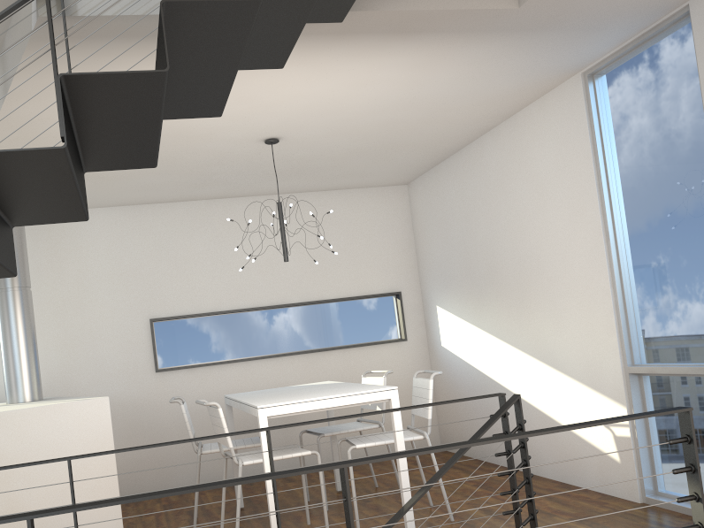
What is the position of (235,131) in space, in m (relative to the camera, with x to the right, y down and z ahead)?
(-0.64, -0.73, 4.34)

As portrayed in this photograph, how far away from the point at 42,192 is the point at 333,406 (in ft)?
6.51

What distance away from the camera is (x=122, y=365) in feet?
19.0

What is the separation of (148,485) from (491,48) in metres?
4.00

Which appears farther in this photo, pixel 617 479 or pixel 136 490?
pixel 136 490

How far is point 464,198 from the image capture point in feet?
18.2

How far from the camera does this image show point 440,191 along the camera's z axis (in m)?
5.93

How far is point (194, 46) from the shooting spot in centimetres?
214

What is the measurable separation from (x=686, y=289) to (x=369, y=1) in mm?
1897

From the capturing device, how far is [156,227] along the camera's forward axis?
5.98 meters

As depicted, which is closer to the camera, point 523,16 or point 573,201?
point 523,16

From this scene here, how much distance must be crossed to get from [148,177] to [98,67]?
199 cm

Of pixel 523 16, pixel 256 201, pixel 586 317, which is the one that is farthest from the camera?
pixel 256 201

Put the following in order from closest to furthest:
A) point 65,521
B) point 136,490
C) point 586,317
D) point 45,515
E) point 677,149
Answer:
point 45,515 → point 677,149 → point 65,521 → point 586,317 → point 136,490

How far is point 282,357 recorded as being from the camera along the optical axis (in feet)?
20.1

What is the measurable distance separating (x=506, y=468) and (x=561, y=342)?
119 centimetres

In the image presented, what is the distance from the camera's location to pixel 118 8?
108 inches

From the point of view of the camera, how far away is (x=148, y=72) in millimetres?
1823

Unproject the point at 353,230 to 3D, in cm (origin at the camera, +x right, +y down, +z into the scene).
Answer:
(1, -27, 640)

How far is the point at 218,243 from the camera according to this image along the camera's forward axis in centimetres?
609

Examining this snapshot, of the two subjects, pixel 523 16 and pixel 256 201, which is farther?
pixel 256 201

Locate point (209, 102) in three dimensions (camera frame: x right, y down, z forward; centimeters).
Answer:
(-47, -54, 262)

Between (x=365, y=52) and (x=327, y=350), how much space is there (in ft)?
10.6
